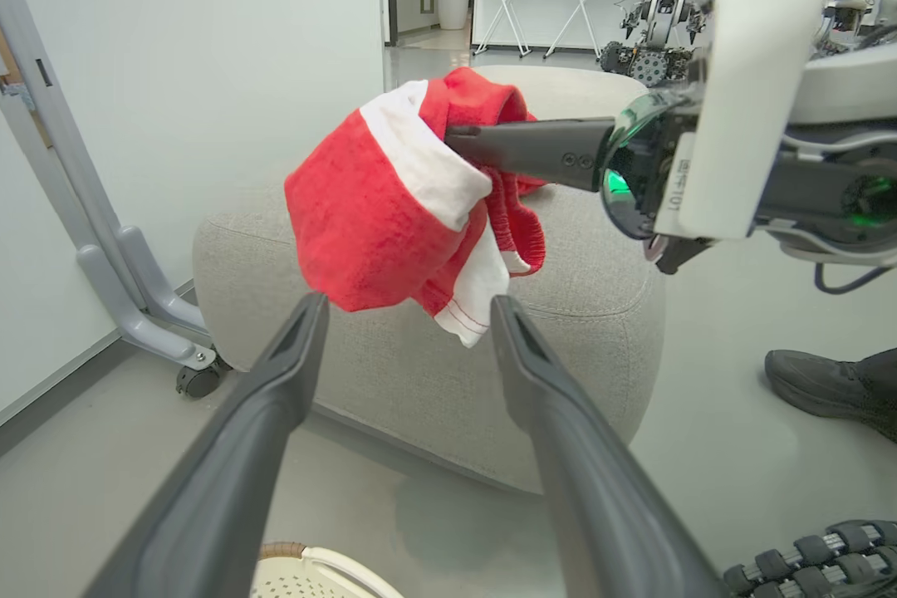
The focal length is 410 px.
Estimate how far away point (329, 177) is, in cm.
18.7
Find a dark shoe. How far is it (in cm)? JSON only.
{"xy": [807, 380], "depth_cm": 62.9}
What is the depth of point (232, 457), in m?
0.062
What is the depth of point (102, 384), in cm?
69.4
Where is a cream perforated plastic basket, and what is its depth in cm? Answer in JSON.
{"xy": [301, 571], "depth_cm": 35.7}
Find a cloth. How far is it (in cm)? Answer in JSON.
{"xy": [416, 229], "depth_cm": 16.2}
